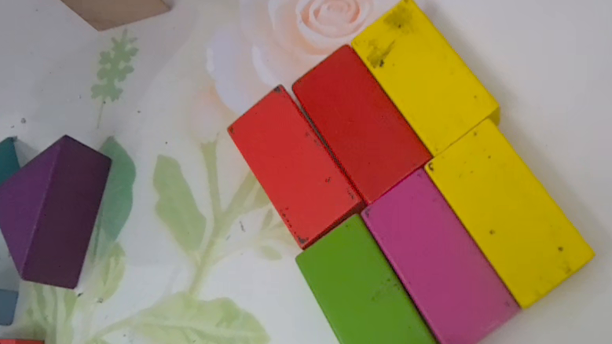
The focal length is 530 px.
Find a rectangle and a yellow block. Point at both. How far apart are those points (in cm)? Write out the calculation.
Rectangle: pixel (379, 328), depth ~ 18.8 cm
Yellow block: pixel (536, 250), depth ~ 18.2 cm
Gap in the image plane ~ 6.0 cm
Depth gap = 18.8 - 18.2 = 0.6 cm
Distance = sqrt(gap in the image plane**2 + depth gap**2) = sqrt(6.0**2 + 0.6**2) = 6.0 cm
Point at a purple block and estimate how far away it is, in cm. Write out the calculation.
Position in the image: (463, 299)
Edges: (386, 193), (485, 335)
Size in pixels = sqrt((485 - 386)**2 + (335 - 193)**2) = 173 px
True size ~ 6.0 cm
Distance = focal length * true size / size in pixels = 530 * 6.0 / 173 = 18.4 cm
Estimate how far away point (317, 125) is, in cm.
21.1
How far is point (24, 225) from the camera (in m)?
0.214
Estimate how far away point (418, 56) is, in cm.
20.9
